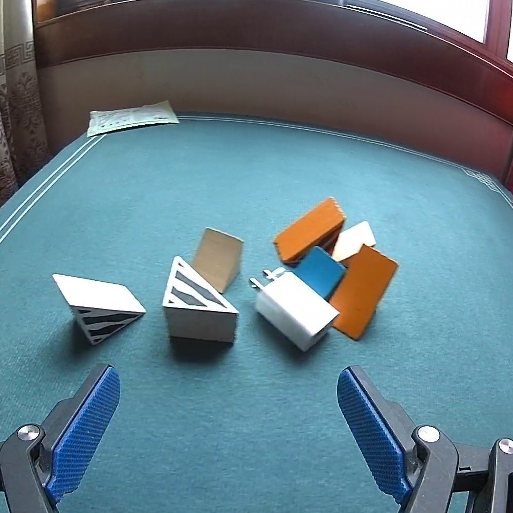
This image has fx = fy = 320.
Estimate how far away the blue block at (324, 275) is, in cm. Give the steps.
Actual size ≈ 3.1 cm
Edge pixels: (303, 257), (338, 286)
Size in pixels = √((338 - 303)² + (286 - 257)²) = 45 px
Depth = focal length × actual size / size in pixels = 320 × 3.1 / 45 = 22.0 cm
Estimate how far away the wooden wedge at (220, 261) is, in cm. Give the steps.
Actual size ≈ 3.2 cm
Edge pixels: (196, 252), (239, 268)
Size in pixels = √((239 - 196)² + (268 - 252)²) = 46 px
Depth = focal length × actual size / size in pixels = 320 × 3.2 / 46 = 22.3 cm
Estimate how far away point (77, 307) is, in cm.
15.4
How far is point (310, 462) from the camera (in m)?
0.138
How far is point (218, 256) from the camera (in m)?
0.216
